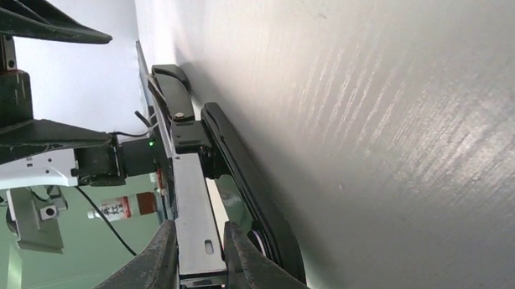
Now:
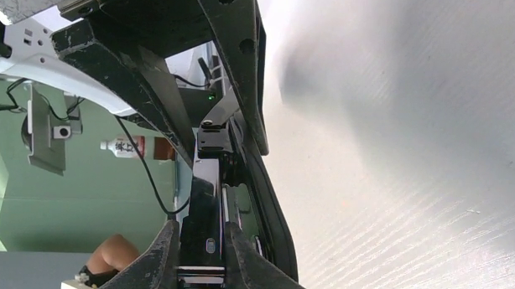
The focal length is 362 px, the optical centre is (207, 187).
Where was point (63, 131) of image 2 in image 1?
[49, 211]
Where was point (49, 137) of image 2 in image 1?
[37, 220]
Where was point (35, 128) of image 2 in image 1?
[19, 215]
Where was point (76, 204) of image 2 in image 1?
[88, 279]
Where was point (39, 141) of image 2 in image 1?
[28, 225]
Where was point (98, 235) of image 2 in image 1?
out of view
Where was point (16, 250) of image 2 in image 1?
out of view
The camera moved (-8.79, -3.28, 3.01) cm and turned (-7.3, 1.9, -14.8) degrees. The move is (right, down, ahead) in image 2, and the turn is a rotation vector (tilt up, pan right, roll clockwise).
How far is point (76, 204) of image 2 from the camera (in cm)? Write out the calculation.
Same point in image 1: (88, 279)
Lens distortion: small
With the camera's turn undone = (88, 279) rotated by (7.3, -1.9, 14.8) degrees = (63, 198)
Shift in x = 63 - 76 = -13 px
Pixels from centre = 63 - 207 = -144 px
Depth = (focal length * move right - pixels from centre * move ahead) / shift = (362 * (-8.79) - (-144) * 3.01) / (-13) = (-3181.98 - (-433.44)) / (-13) = -2748.54 / (-13) = 211.4 cm
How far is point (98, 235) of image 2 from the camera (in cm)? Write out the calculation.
Same point in image 1: out of view, so can't triangulate
Estimated depth: about 221.3 cm
